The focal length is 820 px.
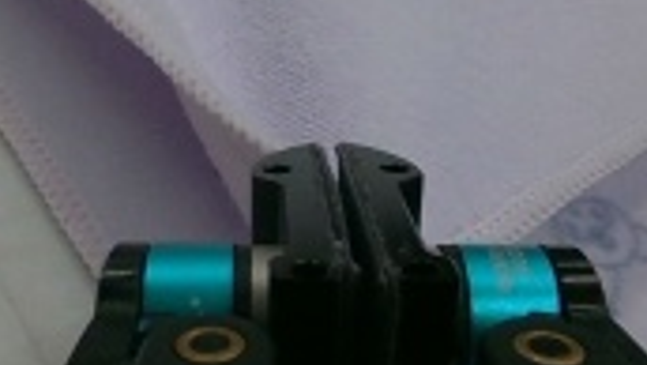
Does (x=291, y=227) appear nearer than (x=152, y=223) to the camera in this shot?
Yes

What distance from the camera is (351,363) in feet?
0.279

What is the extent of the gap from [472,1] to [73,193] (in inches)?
5.01

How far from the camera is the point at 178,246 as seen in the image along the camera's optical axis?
8.6 cm

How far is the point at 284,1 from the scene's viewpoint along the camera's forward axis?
0.650 ft

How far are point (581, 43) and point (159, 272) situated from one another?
17.6cm

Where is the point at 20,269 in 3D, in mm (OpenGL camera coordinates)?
(-52, -15, -135)

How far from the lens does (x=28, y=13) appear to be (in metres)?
0.175

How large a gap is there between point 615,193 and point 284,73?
3.19 inches

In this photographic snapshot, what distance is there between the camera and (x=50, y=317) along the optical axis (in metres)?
0.131

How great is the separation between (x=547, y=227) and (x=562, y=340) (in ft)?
0.354

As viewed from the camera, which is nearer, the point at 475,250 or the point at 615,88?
the point at 475,250

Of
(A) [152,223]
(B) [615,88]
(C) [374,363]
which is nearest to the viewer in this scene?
(C) [374,363]

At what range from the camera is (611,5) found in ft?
0.812

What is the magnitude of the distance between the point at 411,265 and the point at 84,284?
0.247 ft

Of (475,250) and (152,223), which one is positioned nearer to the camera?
(475,250)

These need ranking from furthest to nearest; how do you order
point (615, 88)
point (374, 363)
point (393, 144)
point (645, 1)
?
1. point (645, 1)
2. point (615, 88)
3. point (393, 144)
4. point (374, 363)

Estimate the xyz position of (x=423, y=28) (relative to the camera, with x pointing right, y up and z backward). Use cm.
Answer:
(2.5, 3.9, -21.0)

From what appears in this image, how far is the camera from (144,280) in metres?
0.083

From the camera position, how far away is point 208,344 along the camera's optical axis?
73 millimetres

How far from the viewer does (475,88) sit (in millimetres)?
202

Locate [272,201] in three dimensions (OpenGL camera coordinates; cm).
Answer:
(-0.6, -0.2, -9.7)

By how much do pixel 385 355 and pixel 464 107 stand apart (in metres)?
0.124
